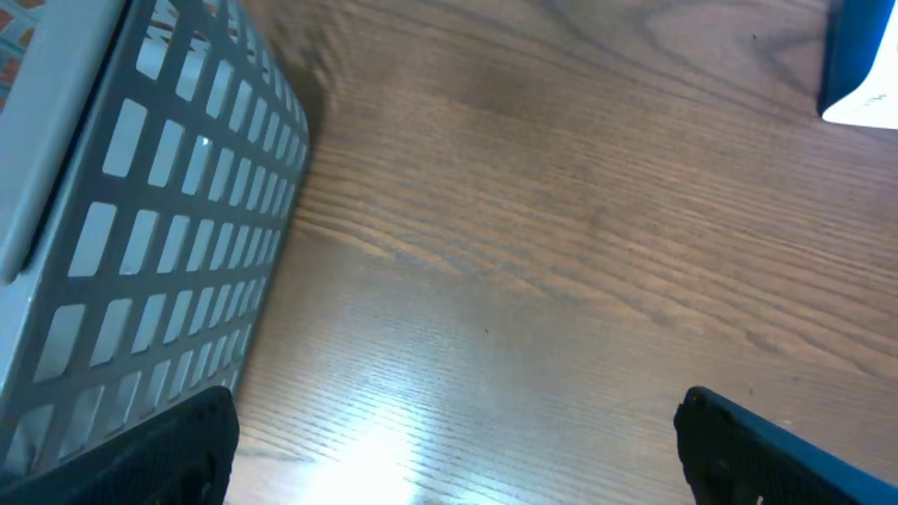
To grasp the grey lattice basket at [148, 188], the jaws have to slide left.
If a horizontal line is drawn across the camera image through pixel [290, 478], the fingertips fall above it.
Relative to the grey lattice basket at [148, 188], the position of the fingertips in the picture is lower.
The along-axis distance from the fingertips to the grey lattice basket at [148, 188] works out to 98 millimeters.
